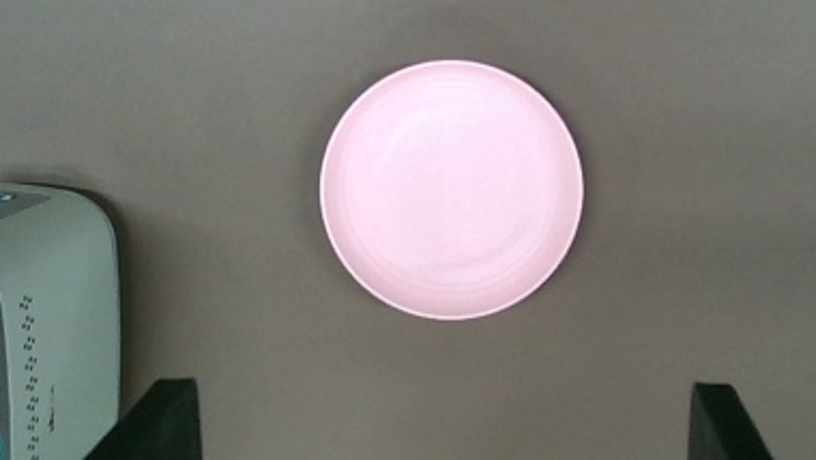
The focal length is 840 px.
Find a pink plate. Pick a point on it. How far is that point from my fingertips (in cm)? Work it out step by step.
Where the fingertips would meet: pixel (444, 433), depth ≈ 16.4 cm
Pink plate: pixel (454, 185), depth ≈ 65.2 cm
Ahead = object depth − fingertip depth = 65.2 − 16.4 = 48.8 cm
Right of the fingertips ≈ -2.3 cm
Down from the fingertips ≈ -1.0 cm
Straight-line distance = √(ahead² + right² + down²) = √(48.8² + (-2.3)² + (-1.0)²) = 48.9 cm
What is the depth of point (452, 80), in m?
0.64
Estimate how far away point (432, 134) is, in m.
0.65
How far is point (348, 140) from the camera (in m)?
0.64
